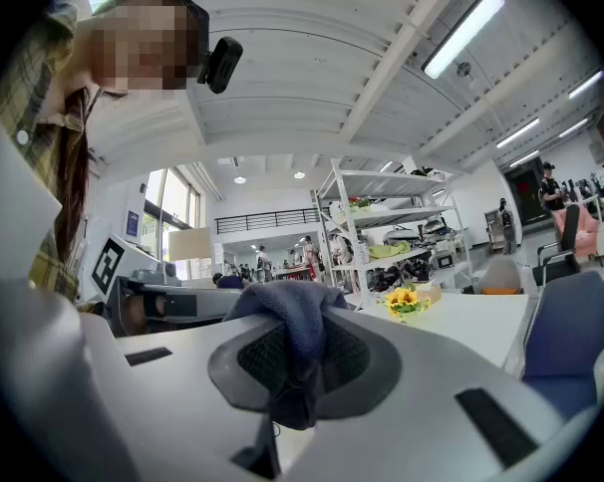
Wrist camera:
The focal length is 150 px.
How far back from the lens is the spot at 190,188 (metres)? 5.223 m
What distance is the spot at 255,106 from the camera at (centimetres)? 133.5 cm
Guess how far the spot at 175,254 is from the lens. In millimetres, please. 2785 mm
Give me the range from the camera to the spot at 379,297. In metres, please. 1.285 m
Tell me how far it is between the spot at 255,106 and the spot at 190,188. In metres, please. 5.639 m
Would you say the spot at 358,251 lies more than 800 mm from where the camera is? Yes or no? yes
